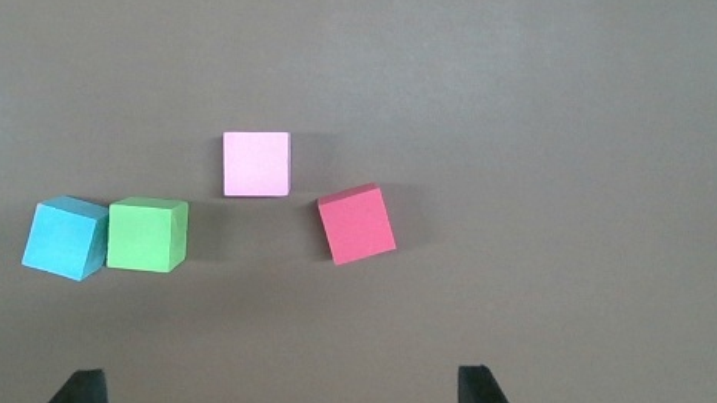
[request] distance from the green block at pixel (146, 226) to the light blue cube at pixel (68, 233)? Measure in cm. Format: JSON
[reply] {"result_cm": 7.5}
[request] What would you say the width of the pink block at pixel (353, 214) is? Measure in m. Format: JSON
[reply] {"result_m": 0.059}
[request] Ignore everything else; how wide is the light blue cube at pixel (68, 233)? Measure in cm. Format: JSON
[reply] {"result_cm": 7.0}
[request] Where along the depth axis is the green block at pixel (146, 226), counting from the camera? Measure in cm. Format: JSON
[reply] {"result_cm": 55.4}
